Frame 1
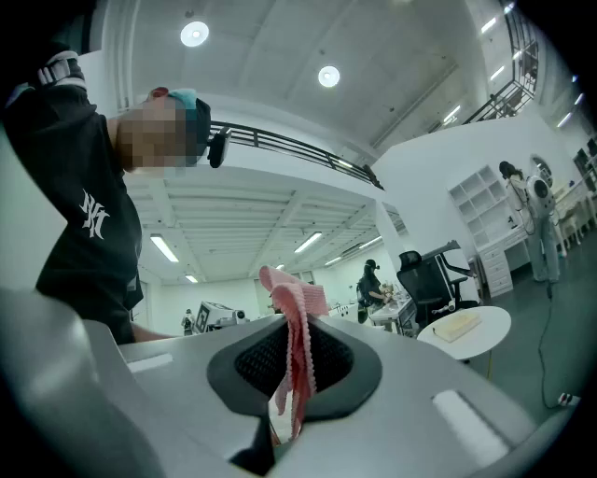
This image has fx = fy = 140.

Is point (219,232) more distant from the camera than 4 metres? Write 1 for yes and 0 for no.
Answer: 0
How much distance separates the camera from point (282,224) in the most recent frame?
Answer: ~2.75 metres
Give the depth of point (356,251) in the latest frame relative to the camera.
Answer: ~6.22 metres
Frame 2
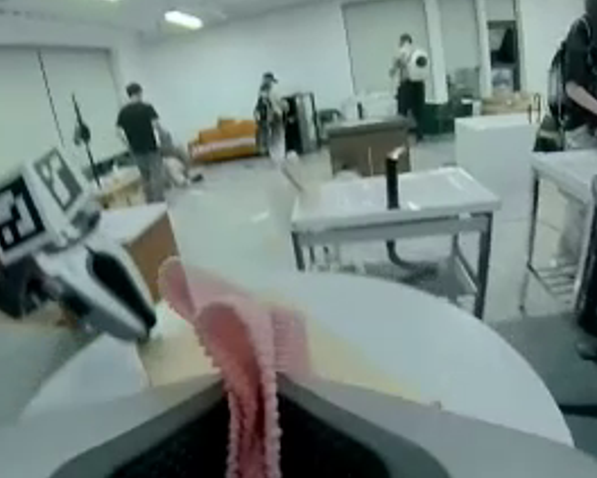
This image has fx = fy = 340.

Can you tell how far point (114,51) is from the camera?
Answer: ~4.75 metres
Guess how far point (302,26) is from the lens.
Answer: ~5.36 metres
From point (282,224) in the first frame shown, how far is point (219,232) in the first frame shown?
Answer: ~1.32 metres
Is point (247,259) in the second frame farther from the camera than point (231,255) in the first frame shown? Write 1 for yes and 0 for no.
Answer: 0
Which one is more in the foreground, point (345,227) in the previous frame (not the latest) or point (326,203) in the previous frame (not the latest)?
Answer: Point (326,203) in the previous frame (not the latest)
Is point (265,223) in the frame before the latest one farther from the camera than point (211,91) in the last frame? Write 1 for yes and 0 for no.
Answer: 0
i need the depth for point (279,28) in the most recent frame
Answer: ~5.37 metres
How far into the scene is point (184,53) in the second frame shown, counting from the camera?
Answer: ~5.47 metres
